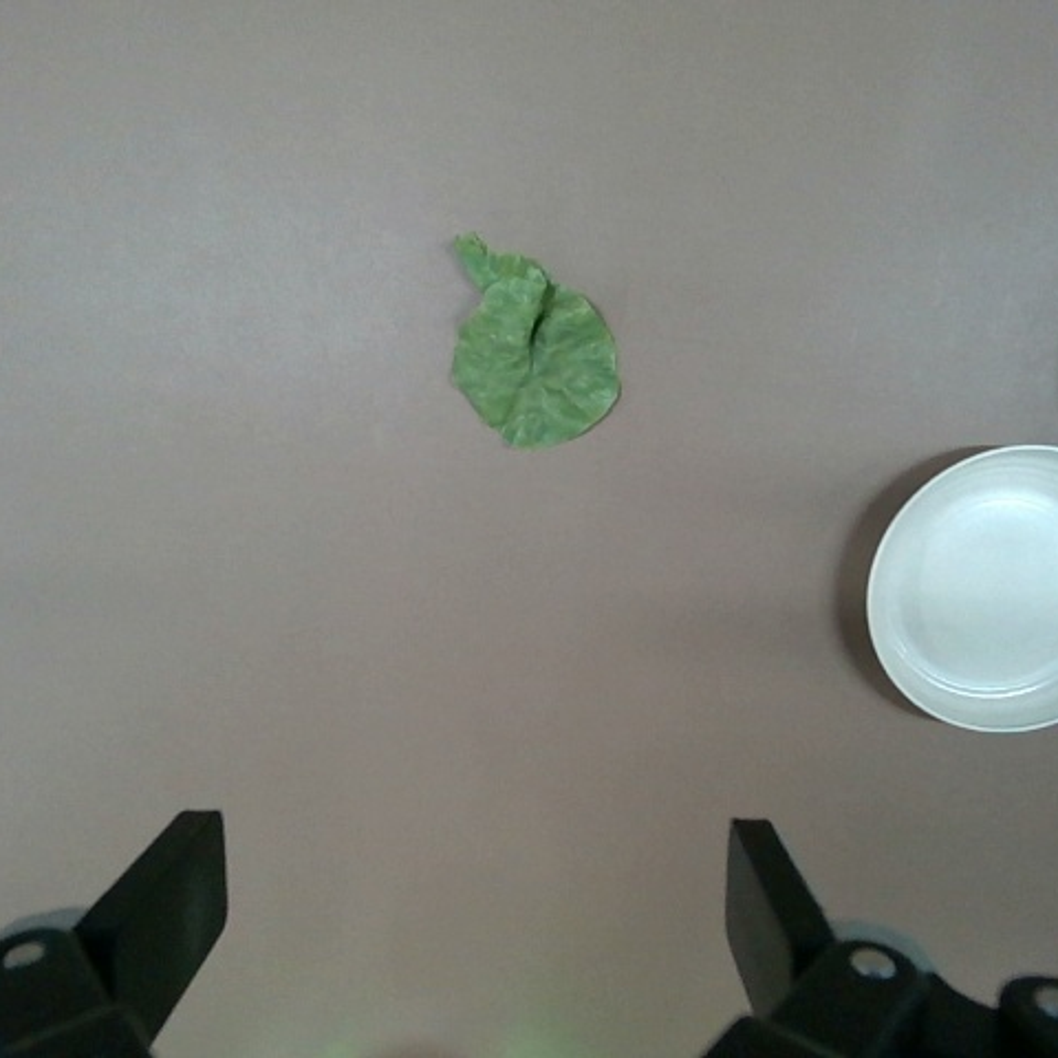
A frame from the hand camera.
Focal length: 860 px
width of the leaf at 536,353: 103 mm
